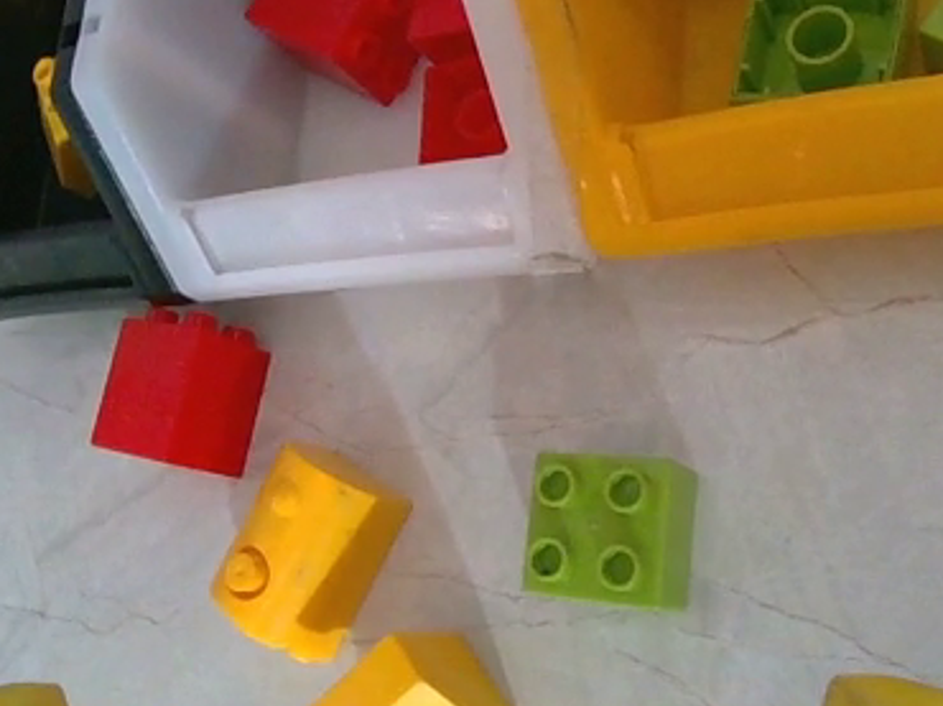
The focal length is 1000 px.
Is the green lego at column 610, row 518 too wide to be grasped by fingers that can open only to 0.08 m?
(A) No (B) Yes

(A)

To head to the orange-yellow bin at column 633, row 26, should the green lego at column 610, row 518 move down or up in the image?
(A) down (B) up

(B)

